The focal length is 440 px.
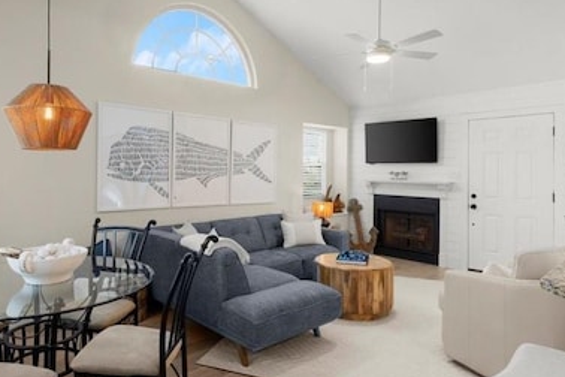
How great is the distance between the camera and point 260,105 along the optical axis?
585cm

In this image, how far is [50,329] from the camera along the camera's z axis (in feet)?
7.99

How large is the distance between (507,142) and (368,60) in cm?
281

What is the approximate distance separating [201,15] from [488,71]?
3.55 metres

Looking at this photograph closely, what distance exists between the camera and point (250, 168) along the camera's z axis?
5.72 m

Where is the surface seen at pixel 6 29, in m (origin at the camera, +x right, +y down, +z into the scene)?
(-2.34, -1.35, 3.47)

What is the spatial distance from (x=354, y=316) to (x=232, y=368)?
1372 millimetres

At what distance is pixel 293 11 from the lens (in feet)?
17.5

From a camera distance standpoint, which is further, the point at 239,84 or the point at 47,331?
the point at 239,84

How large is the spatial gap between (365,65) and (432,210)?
233cm

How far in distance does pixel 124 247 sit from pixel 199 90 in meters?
2.20

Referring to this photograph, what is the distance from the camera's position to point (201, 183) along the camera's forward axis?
516 cm

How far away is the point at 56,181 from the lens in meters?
3.88

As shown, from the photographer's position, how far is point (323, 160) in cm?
738

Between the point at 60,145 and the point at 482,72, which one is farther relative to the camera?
the point at 482,72

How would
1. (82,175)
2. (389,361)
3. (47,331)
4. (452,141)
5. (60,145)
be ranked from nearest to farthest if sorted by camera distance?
(60,145), (47,331), (389,361), (82,175), (452,141)

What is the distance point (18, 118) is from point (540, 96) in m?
5.67

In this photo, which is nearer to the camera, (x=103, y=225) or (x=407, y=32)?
(x=103, y=225)

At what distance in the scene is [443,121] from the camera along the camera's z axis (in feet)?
21.1

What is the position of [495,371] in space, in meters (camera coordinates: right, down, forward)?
(1.32, 1.15, 3.00)

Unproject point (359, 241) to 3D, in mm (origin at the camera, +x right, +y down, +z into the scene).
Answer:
(1152, 804, 7027)

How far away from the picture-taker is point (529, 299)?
284 cm

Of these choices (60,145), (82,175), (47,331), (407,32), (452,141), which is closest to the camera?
(60,145)
